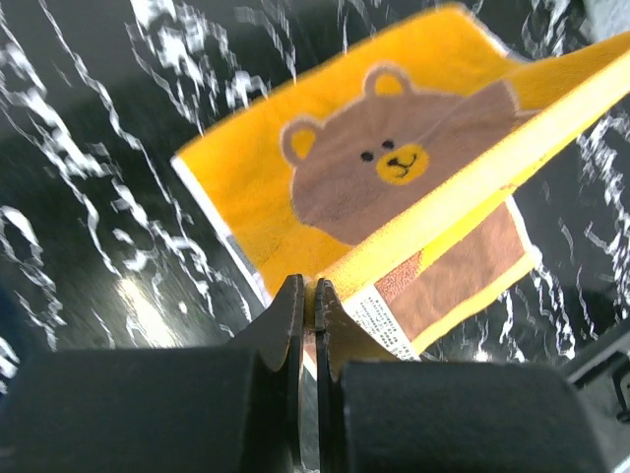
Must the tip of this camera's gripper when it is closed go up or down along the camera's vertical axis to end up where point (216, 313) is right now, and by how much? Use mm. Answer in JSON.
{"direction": "down", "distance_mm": 39}

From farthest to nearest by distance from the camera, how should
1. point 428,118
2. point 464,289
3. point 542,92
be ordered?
1. point 464,289
2. point 428,118
3. point 542,92

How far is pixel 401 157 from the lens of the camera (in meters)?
0.260

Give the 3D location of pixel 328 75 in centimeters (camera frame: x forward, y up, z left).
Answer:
(30.5, 13.1, -0.9)

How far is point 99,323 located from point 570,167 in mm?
453

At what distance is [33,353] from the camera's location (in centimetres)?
3.5

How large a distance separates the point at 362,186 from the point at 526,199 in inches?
8.30

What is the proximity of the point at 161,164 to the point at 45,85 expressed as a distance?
0.088m

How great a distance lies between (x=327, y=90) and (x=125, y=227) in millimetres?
185

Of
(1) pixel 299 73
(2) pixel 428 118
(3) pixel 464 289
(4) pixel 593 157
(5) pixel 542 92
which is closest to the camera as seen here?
(5) pixel 542 92

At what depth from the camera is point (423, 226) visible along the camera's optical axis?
0.153 metres

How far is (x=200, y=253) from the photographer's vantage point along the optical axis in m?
0.294

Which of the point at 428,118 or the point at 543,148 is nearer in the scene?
the point at 543,148

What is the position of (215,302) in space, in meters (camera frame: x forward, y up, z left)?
(0.300, -0.048, 0.079)

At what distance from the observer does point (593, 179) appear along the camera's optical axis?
15.73 inches

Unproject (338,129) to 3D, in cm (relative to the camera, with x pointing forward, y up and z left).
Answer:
(29.8, 8.6, -1.7)

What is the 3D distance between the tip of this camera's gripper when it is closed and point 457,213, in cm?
6.6

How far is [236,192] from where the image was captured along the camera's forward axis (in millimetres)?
289

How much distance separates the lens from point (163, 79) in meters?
0.275

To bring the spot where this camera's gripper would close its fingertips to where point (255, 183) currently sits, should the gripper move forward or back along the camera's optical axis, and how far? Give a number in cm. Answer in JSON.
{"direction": "forward", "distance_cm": 14.1}

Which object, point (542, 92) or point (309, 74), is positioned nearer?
point (542, 92)

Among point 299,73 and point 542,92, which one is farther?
point 299,73

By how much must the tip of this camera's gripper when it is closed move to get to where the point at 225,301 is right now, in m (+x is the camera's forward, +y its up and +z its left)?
(0.153, -0.029, 0.069)

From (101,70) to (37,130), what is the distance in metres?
0.059

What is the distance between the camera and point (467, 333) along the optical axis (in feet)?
1.219

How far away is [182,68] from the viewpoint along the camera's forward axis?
278 mm

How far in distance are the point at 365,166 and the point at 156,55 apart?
170mm
